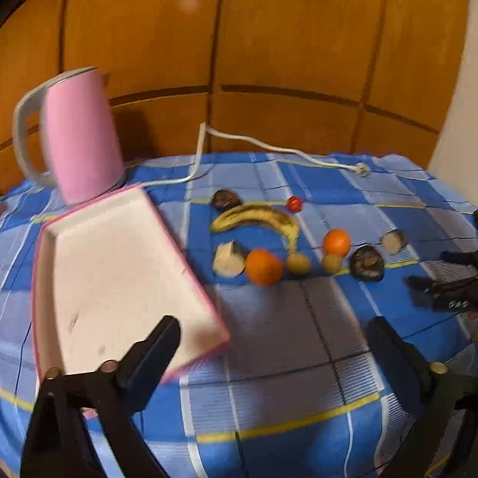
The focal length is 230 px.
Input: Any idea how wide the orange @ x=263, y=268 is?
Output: 1.6 in
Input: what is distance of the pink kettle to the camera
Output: 10.4 in
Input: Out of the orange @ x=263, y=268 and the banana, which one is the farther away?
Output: The banana
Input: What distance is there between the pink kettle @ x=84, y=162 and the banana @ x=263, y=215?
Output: 12.2 in
